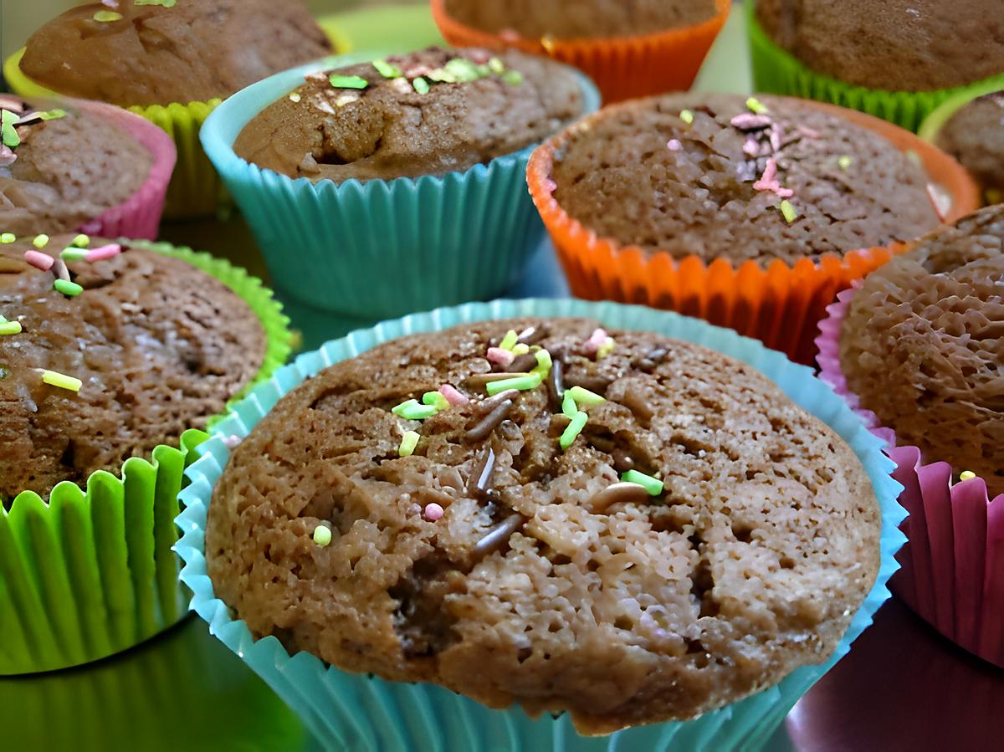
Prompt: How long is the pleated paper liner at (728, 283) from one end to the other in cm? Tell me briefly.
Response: Probably 6.4 cm.

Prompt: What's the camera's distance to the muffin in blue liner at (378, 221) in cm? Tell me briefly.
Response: About 21.6 cm from the camera.

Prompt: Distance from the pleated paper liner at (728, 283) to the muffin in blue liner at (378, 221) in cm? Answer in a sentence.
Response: It comes to 5.4 cm.

